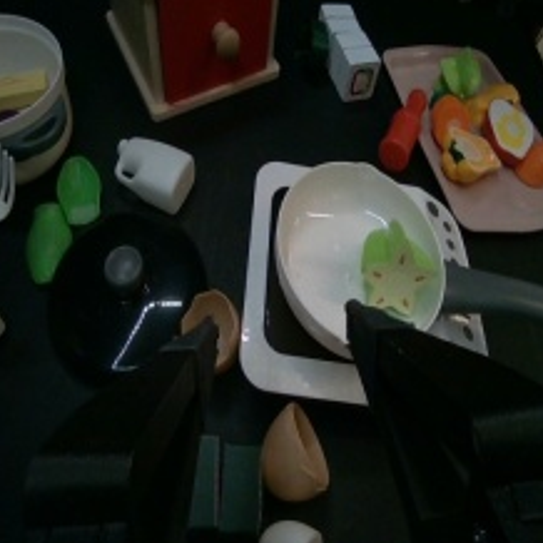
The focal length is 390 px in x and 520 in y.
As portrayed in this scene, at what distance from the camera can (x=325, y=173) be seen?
31.7cm

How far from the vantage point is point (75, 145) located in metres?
0.387

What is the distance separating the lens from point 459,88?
463mm

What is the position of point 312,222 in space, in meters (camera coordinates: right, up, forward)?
(0.034, 0.030, 0.323)

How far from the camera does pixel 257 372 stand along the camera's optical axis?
0.906 feet

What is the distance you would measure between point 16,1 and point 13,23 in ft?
0.480

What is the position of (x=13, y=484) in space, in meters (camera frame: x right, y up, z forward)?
(-0.169, -0.105, 0.257)

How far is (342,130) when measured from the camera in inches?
17.32

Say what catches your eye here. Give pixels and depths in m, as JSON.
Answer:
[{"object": "small carton", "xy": [347, 48], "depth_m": 0.445}, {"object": "pan", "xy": [327, 232], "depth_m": 0.323}]

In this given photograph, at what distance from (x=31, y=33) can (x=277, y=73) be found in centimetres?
25.6

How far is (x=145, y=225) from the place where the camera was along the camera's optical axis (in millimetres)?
340

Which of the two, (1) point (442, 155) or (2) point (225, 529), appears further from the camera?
(1) point (442, 155)

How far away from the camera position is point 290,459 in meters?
0.239

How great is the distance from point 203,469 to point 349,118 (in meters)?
0.338

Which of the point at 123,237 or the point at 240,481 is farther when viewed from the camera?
the point at 123,237

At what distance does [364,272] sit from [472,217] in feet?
0.567

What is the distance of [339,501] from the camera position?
0.893 feet

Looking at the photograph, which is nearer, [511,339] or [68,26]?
[511,339]
